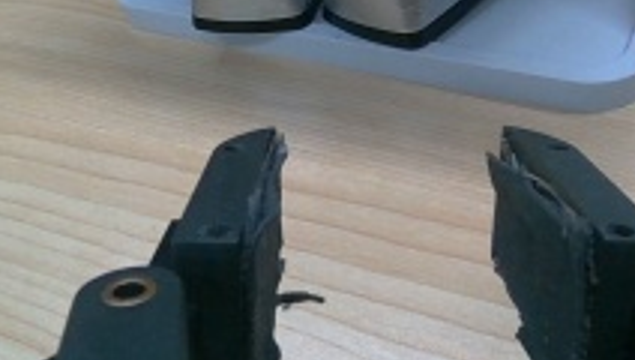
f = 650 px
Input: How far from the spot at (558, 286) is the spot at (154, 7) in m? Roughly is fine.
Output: Around 0.25 metres.
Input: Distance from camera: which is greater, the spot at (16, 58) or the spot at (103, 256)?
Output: The spot at (16, 58).
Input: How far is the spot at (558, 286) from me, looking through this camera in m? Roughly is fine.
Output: Around 0.08 metres.
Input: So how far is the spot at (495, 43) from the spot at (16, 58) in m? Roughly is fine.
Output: Around 0.22 metres.
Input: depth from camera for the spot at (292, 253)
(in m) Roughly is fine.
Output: Around 0.19 metres.
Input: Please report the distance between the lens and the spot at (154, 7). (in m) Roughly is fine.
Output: Around 0.29 metres.
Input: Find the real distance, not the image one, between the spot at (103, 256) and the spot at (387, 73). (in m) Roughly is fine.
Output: Around 0.12 metres.
